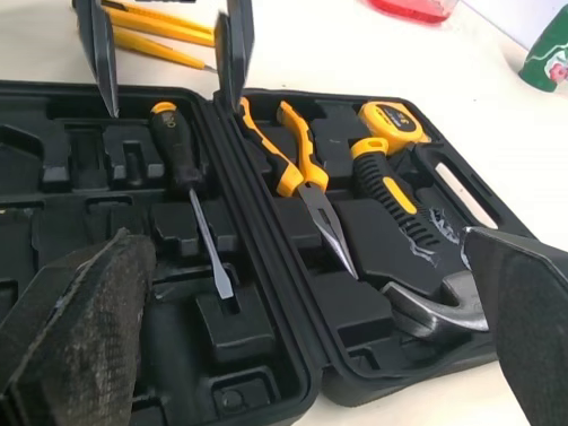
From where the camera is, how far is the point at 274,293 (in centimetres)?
21.3

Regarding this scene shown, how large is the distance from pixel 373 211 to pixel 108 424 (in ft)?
0.73

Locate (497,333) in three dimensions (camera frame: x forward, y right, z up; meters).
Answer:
(0.087, 0.042, -0.024)

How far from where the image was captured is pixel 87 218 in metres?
0.23

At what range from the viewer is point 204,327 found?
0.649 feet

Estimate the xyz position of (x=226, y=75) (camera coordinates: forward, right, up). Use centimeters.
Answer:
(25.9, -3.4, 8.1)

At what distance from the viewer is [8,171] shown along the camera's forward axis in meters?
0.24

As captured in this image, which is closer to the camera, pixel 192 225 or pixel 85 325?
pixel 85 325

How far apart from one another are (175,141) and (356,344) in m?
0.16

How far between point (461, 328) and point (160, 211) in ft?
0.55

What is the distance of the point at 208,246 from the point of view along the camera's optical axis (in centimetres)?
23.0

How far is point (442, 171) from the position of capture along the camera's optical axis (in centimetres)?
34.7

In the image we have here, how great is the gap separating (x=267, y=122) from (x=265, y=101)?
0.64 inches

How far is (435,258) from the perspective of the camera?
26.1 cm

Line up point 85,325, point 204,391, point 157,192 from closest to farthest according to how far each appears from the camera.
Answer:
point 85,325 → point 204,391 → point 157,192

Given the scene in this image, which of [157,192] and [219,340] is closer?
[219,340]

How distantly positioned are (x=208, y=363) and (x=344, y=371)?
5.9 centimetres

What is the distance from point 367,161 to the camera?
310 mm

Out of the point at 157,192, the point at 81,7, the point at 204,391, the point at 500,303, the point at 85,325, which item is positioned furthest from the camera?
the point at 157,192

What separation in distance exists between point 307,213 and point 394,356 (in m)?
0.09

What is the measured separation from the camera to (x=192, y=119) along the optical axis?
0.30 metres

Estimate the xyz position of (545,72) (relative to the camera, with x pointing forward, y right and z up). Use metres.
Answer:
(0.599, 0.360, 0.192)

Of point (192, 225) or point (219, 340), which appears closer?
point (219, 340)
